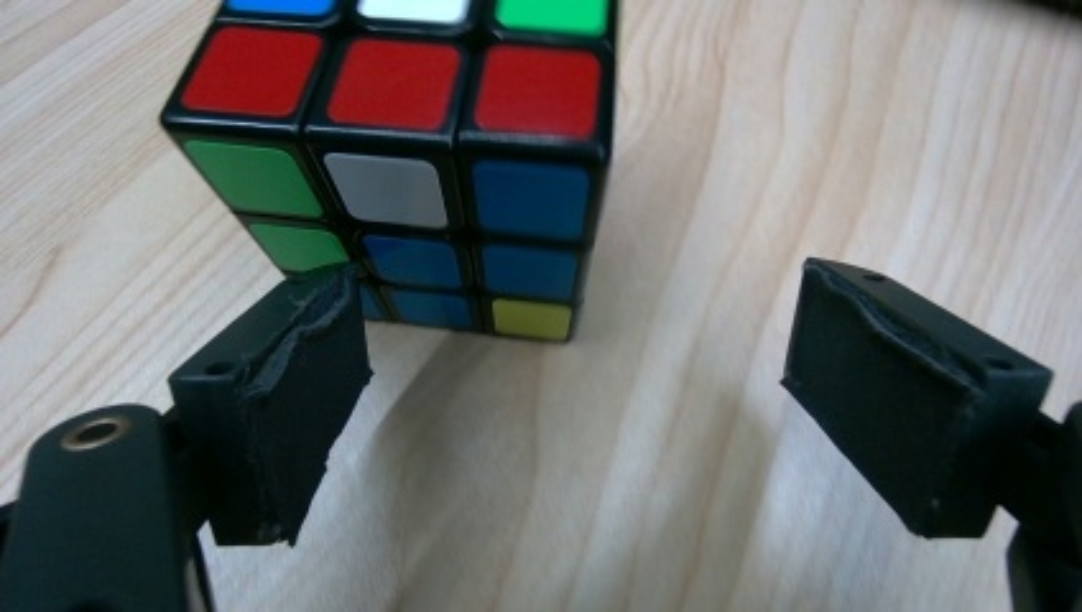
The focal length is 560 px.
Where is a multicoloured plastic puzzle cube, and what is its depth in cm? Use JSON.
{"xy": [389, 123], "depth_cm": 6.4}
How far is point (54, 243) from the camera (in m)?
0.12
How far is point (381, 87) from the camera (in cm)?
6.6
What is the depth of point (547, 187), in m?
0.07
